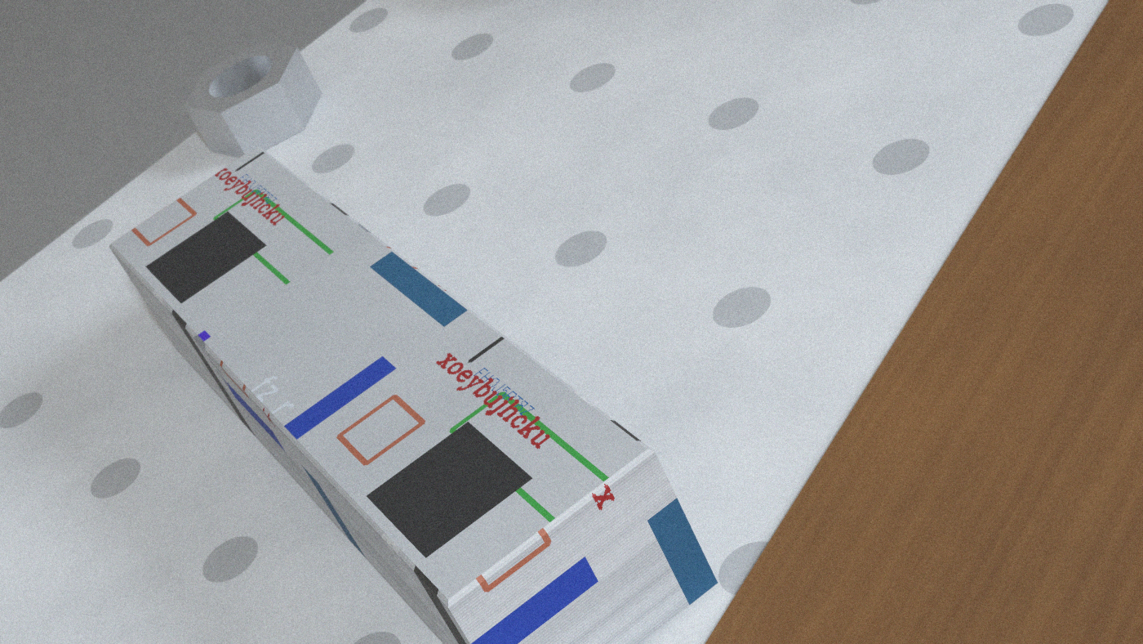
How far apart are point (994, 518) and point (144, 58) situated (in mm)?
2639

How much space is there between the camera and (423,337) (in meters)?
0.377

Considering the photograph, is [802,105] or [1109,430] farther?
[802,105]

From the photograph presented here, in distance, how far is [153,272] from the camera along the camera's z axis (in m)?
0.440

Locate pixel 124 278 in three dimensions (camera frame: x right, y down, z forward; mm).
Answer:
(-123, -12, 520)

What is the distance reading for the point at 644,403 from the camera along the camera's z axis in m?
0.394

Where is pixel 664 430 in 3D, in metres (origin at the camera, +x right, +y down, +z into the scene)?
(0.019, 0.022, 0.385)

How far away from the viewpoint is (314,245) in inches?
16.59

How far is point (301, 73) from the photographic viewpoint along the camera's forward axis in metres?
0.551

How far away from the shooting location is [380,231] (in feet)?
1.600

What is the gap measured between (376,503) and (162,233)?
0.452ft

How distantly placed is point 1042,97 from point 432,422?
16.4 centimetres

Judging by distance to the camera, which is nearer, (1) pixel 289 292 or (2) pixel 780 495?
(2) pixel 780 495

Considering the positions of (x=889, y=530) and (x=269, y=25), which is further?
(x=269, y=25)

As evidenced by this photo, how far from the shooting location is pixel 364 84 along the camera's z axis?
0.555 m

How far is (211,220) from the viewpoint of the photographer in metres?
0.449

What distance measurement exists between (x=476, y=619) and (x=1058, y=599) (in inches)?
3.81
